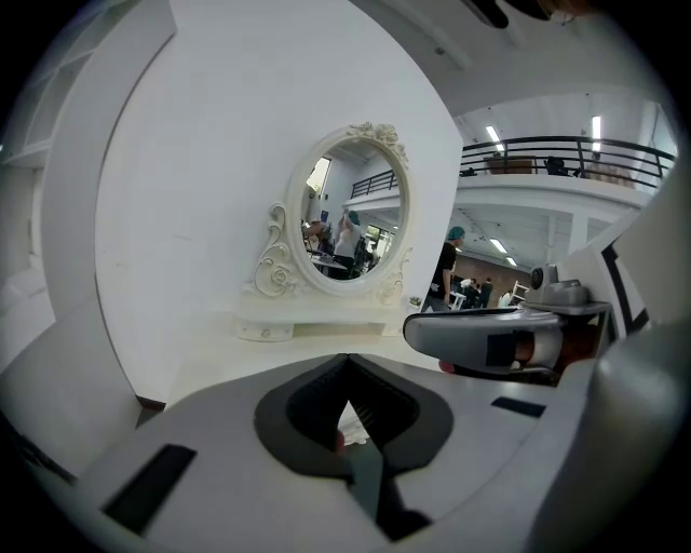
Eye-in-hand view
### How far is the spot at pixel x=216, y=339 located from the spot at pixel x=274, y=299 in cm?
Roughly 22 cm in a straight line.

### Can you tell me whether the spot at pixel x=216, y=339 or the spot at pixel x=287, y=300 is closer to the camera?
The nearer one is the spot at pixel x=216, y=339.

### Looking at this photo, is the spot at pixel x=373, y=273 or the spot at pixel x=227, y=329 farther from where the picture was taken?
The spot at pixel x=373, y=273 is more distant.

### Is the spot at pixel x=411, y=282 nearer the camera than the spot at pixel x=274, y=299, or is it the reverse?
The spot at pixel x=274, y=299 is closer.

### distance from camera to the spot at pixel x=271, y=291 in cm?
The depth is 52 cm.

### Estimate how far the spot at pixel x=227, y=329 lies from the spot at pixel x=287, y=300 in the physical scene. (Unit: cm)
It's about 22 cm.

